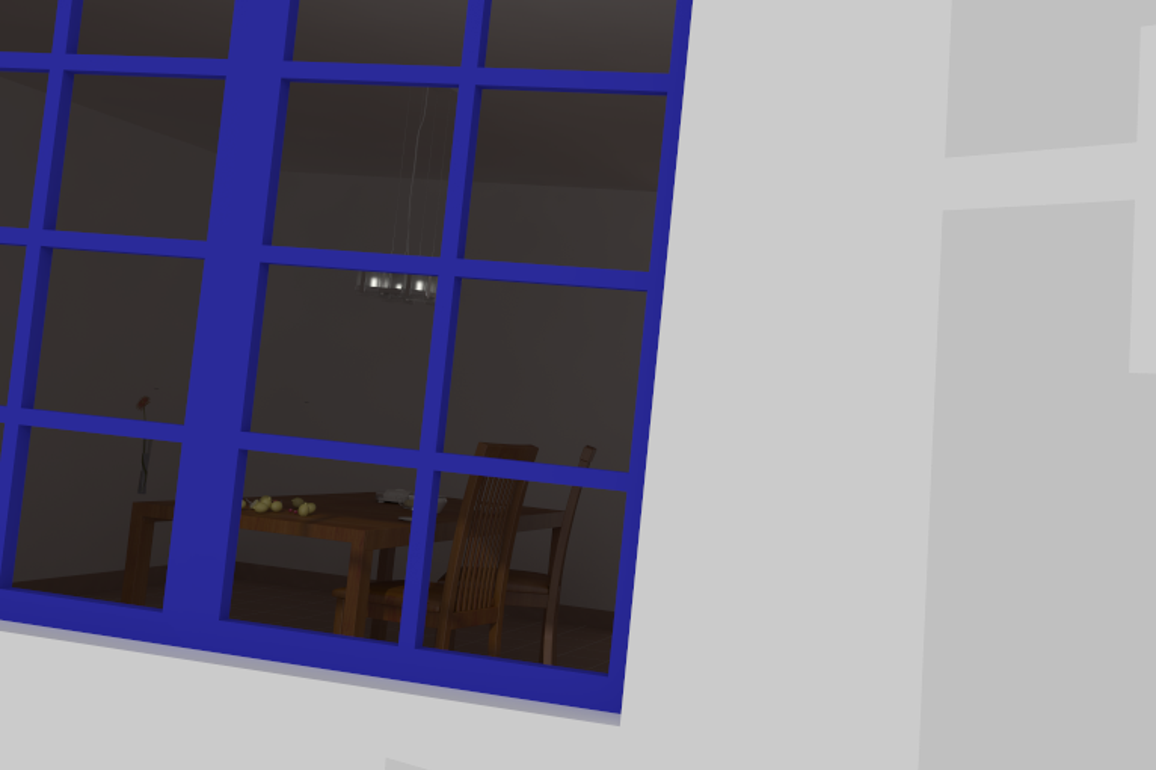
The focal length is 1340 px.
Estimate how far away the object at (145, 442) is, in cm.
499.8
